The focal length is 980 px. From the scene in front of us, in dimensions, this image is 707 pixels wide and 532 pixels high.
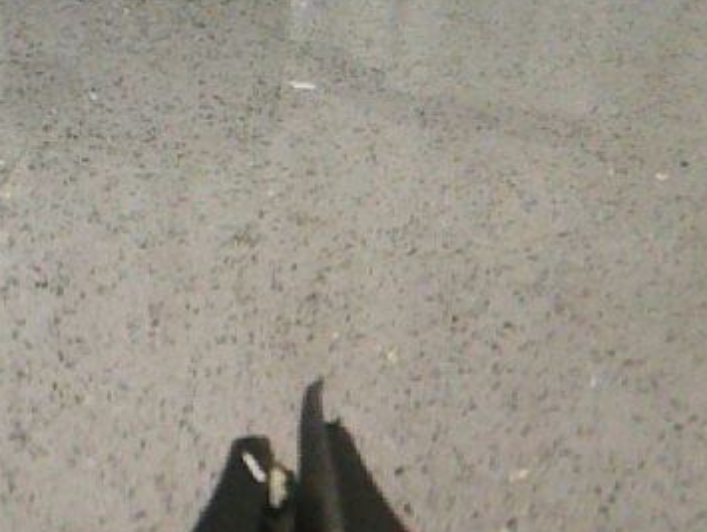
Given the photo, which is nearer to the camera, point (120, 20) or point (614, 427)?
point (614, 427)

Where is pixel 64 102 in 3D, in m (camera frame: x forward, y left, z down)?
(0.366, 0.110, -0.062)

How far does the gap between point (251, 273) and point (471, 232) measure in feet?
0.245

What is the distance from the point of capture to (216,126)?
36.0 centimetres

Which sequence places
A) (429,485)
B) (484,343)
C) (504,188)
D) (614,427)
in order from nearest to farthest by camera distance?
1. (429,485)
2. (614,427)
3. (484,343)
4. (504,188)

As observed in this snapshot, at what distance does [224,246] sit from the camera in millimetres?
302

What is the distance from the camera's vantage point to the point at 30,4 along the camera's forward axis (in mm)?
433

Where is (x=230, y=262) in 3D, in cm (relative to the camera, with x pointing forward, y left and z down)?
(29.6, 3.8, -0.1)

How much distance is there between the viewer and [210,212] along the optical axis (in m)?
0.316

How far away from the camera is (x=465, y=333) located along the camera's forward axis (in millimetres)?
279

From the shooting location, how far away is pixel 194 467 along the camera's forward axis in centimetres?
23.2

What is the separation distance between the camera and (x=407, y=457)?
0.790 feet

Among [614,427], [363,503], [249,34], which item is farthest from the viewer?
[249,34]

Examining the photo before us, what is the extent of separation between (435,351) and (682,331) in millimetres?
73

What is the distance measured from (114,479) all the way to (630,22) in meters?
0.345

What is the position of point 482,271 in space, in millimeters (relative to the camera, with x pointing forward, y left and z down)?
(304, -39, 2)

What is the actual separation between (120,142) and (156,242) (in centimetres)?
6.2

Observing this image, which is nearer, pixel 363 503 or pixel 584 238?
pixel 363 503

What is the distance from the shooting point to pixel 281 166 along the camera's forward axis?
34.2 cm

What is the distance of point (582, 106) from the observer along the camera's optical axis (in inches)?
15.65

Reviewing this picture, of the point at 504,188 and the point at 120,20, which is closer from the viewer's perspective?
the point at 504,188

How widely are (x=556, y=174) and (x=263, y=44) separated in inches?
5.63
